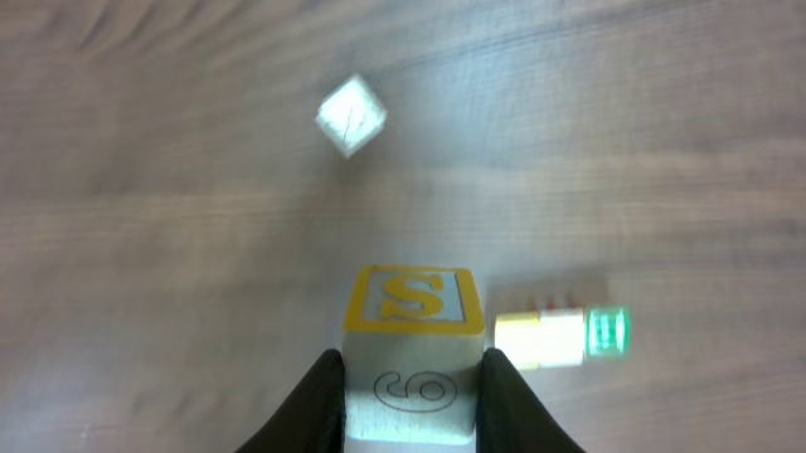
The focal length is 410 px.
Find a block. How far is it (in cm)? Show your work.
Pixel: (412, 347)
Edges: (342, 351), (481, 357)
Span in the image = √((481 - 342)² + (357 - 351)²) = 139 px
Physical span ≈ 2.9 cm
Depth = focal length · physical span / span in the image = 410 · 2.9 / 139 = 8.6 cm
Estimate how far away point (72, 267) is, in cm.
29.7
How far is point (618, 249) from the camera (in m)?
0.293
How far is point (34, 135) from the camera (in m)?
0.274
